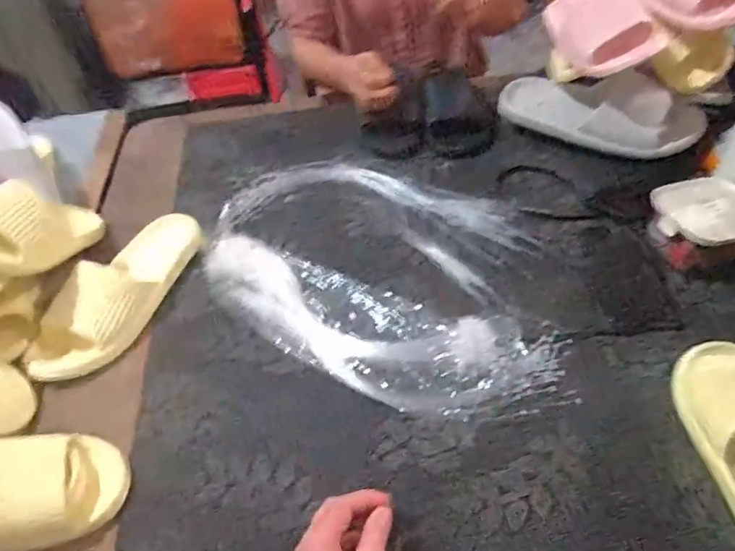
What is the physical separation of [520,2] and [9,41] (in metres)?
1.56

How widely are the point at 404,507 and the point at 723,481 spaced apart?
0.28m

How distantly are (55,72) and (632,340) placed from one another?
6.681ft

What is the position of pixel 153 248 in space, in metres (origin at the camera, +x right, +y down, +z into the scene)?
(-0.279, -0.035, 0.708)

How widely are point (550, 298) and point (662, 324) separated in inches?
4.84

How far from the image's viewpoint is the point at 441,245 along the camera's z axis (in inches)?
29.07

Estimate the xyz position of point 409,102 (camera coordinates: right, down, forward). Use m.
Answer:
(0.069, -0.287, 0.902)

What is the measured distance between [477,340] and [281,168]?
42.6 centimetres

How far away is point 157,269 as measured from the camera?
68.4 centimetres

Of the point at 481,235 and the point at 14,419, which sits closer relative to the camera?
the point at 14,419

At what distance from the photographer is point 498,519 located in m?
0.49

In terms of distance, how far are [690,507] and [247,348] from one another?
460 millimetres

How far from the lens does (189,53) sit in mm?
2020

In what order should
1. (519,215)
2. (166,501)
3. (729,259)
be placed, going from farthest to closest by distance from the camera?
(519,215) → (729,259) → (166,501)

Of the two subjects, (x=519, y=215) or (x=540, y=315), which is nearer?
(x=540, y=315)

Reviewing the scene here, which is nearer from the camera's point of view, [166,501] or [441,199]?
[166,501]

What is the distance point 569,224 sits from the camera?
733 mm

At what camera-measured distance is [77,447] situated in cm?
53.3

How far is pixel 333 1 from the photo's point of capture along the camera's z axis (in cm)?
106.4

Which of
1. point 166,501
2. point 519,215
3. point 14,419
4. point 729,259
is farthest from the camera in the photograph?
point 519,215

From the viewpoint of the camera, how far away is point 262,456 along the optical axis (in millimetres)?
541

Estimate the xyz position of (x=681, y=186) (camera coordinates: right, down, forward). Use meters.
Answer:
(0.387, -0.110, 0.673)

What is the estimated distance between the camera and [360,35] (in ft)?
3.61
